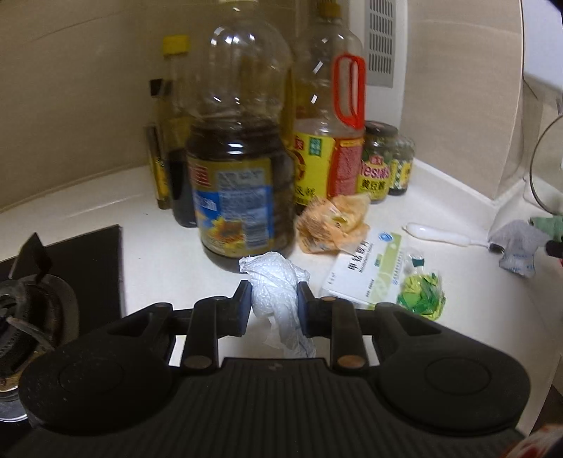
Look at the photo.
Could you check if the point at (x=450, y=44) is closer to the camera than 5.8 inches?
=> Nope
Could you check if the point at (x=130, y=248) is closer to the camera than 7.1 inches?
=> Nope
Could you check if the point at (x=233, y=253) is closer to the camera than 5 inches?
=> Nope
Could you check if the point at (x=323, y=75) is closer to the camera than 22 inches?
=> Yep
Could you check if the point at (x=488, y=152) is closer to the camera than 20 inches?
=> Yep
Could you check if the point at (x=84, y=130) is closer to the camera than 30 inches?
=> Yep
